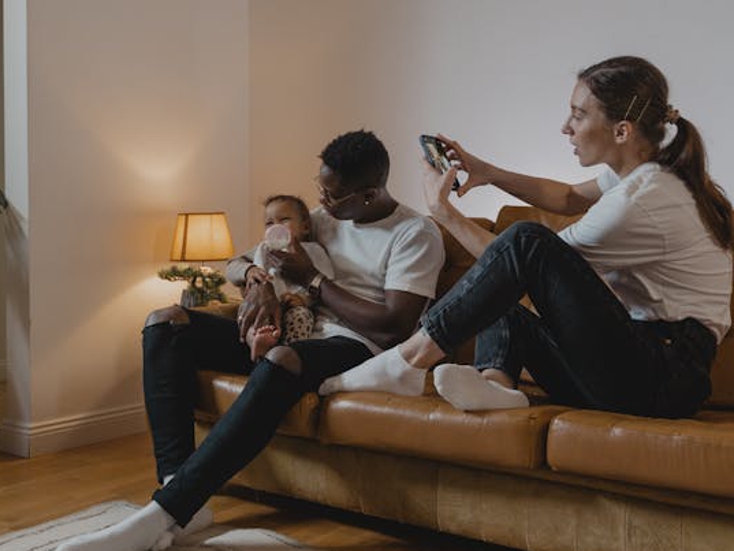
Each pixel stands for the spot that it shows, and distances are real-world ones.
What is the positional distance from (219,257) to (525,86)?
1.31 meters

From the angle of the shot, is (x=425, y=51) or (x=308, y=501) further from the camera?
(x=425, y=51)

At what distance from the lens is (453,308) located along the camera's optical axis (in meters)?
1.92

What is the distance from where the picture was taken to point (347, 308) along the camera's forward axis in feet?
7.88

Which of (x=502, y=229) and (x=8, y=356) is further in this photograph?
(x=8, y=356)

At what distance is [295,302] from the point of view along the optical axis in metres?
2.48

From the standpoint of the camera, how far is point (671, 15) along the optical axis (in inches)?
116

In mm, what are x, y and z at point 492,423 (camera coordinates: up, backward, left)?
(-310, -1896, -264)

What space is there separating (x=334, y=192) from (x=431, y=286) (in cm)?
39

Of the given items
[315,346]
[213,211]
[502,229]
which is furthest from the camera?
[213,211]

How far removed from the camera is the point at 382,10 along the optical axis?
3.68 metres

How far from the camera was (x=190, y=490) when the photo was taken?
6.61 ft

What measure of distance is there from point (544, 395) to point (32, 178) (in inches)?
74.6

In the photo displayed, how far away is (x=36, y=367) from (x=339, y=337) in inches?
51.3

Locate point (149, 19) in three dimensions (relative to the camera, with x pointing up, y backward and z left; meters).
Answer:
(0.99, -3.49, 0.84)

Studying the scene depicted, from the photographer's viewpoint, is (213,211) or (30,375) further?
(213,211)

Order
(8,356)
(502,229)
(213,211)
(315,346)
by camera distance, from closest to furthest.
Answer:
(315,346) < (502,229) < (8,356) < (213,211)

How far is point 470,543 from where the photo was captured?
2.17 meters

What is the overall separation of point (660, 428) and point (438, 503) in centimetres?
61

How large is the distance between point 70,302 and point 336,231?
118 centimetres

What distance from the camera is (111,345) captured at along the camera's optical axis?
339 centimetres

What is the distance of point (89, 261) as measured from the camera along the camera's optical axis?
3294 millimetres

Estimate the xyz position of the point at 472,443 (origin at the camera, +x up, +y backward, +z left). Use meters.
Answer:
(-0.36, -1.92, -0.22)
